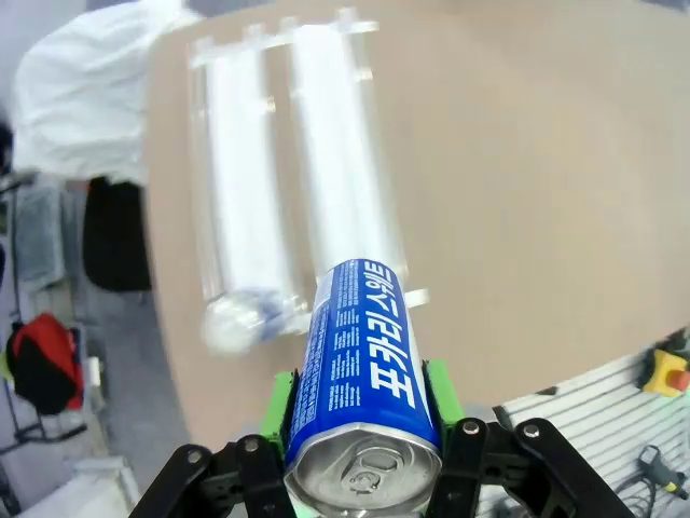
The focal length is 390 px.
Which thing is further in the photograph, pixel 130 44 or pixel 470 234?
pixel 130 44

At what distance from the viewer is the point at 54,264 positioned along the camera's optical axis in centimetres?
119.0

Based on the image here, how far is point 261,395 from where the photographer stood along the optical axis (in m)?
0.438

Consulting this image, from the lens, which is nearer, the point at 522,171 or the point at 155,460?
the point at 522,171

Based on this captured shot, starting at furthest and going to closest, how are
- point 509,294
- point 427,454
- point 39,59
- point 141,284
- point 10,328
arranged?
point 10,328 > point 141,284 > point 39,59 > point 509,294 > point 427,454

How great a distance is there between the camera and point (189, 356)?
441mm

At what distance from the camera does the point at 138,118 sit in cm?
78.4

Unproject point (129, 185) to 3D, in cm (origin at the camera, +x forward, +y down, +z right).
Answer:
(94.6, -21.9, -59.0)

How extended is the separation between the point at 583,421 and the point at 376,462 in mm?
651

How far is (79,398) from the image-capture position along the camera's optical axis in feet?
3.767

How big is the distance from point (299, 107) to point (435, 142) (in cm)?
17.2

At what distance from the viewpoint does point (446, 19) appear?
1.520ft

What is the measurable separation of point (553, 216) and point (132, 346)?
1.456 m

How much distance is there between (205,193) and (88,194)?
76.2cm

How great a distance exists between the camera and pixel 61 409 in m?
1.111

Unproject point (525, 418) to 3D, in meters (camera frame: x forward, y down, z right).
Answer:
(0.567, 0.252, 0.298)

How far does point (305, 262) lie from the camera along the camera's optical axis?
0.444 meters
